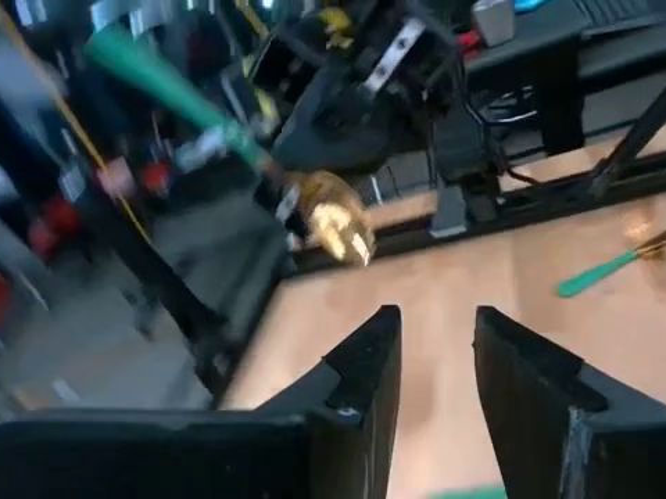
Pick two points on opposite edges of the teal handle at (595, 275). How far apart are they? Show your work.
Real size ≈ 9.7 cm
Endpoints: (558, 293), (635, 257)
Apparent size = √((635 - 558)² + (293 - 257)²) = 85 px
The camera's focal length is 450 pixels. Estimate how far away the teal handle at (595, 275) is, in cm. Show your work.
Depth = focal length · real size / apparent size = 450 · 9.7 / 85 = 51.4 cm
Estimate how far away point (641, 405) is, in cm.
6.0
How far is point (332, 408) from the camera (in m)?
0.061
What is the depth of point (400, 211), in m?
0.791
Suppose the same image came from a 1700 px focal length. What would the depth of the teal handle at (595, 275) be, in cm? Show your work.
Depth = focal length · real size / apparent size = 1700 · 9.7 / 85 = 194.0 cm
